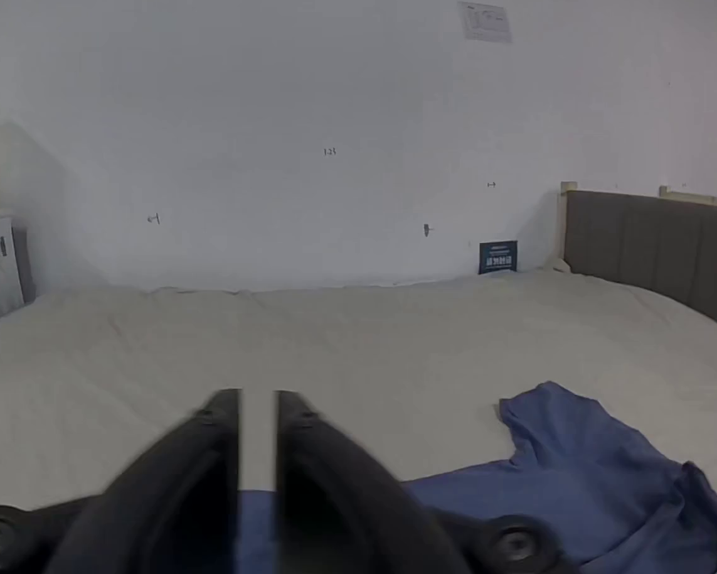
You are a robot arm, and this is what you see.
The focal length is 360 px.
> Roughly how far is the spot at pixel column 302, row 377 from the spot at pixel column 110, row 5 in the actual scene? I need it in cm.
146
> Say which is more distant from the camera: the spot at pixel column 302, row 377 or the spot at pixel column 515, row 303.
spot at pixel column 515, row 303
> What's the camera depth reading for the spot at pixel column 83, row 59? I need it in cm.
86
